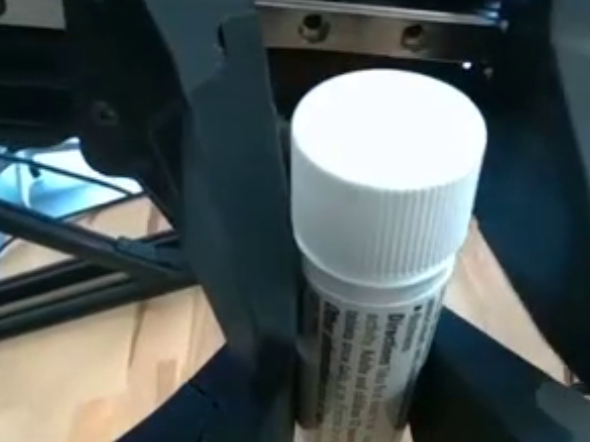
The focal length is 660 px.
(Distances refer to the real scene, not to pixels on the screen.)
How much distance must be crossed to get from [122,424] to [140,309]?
0.127 m

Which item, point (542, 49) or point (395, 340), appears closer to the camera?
point (395, 340)

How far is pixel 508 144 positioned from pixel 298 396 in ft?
0.174

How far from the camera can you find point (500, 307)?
497 mm

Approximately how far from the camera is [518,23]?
103 mm

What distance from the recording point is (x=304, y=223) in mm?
68

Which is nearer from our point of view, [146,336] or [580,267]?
[580,267]

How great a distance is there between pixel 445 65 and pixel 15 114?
88mm

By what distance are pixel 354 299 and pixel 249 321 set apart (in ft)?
0.055

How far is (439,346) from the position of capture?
86mm

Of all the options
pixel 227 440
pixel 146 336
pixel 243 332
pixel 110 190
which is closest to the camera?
pixel 227 440

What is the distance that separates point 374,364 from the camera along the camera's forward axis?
0.077 metres

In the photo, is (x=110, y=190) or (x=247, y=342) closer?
(x=247, y=342)

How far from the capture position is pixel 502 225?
112 mm

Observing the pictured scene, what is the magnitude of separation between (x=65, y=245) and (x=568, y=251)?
1.776ft

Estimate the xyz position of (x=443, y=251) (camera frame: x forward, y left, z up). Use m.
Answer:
(0.066, -0.015, -0.003)

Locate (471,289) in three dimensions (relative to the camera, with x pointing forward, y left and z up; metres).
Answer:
(0.519, -0.140, -0.054)

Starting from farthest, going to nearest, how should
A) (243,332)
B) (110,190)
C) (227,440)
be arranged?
(110,190), (243,332), (227,440)

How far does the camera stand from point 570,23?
0.307 ft

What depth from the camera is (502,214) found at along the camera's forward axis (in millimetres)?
111

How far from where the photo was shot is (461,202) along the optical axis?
63 millimetres

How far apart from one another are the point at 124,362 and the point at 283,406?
0.513 meters

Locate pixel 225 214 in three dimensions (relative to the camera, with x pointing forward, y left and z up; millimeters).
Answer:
(87, 9, 1)
